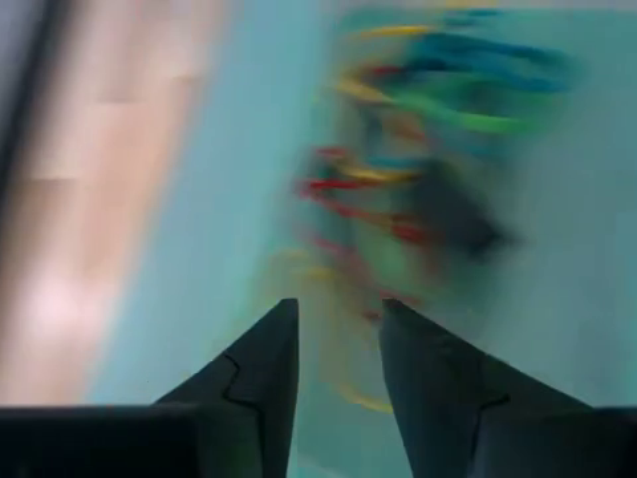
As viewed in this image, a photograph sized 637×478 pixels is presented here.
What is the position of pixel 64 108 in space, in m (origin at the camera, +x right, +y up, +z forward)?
(-0.183, 0.094, 0.301)

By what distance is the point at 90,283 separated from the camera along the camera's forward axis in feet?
0.822

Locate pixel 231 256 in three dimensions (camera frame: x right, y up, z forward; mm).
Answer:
(-46, -10, 226)

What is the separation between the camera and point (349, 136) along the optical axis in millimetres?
211

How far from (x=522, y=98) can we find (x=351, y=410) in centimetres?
15.8

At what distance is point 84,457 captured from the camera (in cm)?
3.5

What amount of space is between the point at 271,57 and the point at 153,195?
0.108 m

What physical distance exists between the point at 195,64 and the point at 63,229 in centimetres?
13.6

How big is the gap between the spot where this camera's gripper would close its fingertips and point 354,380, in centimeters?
9.1

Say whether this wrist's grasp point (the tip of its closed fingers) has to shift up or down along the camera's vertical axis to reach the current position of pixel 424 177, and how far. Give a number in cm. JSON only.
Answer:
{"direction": "up", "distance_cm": 4.6}

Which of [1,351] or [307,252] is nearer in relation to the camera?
[307,252]

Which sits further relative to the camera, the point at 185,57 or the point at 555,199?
the point at 185,57

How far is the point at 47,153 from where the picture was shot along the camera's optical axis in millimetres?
293

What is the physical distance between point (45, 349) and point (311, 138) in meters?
0.200

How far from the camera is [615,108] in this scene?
18.8 centimetres

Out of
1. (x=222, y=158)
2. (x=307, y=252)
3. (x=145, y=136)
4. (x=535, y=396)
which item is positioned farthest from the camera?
(x=145, y=136)

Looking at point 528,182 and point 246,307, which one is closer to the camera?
point 528,182

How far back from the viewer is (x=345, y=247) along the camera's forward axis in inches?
8.03

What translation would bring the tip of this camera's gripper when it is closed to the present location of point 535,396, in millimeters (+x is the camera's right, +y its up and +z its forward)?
(25, -2, -48)

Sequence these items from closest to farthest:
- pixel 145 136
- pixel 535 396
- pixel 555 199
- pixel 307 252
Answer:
pixel 535 396 < pixel 555 199 < pixel 307 252 < pixel 145 136

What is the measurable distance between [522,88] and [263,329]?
0.566 ft

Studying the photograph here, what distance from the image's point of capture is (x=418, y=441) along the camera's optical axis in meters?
0.081

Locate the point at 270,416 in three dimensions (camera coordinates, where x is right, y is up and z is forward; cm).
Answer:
(-0.7, -2.6, 6.2)

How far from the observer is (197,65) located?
0.271 m

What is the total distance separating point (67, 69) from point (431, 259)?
299mm

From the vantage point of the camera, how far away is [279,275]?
0.705 ft

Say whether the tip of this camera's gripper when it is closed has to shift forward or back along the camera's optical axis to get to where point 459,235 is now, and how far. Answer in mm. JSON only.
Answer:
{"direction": "forward", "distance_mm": 54}
